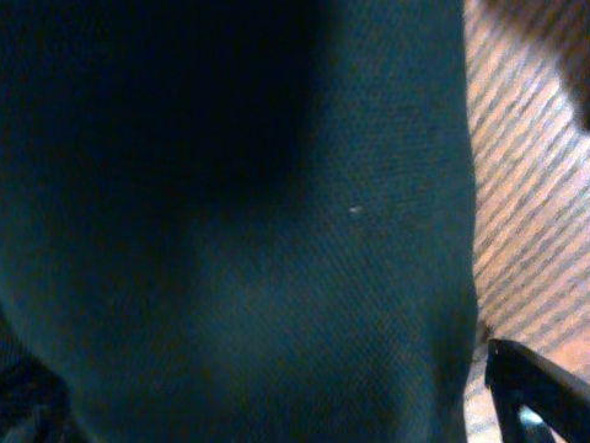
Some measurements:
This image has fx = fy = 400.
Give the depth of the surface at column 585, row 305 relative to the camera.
It's about 3.9 inches away.
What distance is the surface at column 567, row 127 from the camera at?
I'd say 3.4 inches.
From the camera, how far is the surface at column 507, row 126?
3.5 inches, roughly.
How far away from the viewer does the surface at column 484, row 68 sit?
Close to 3.4 inches.
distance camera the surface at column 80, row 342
The depth is 3.4 inches.
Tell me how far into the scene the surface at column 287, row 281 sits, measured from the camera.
About 3.3 inches from the camera.
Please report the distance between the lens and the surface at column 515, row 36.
That's 3.3 inches.
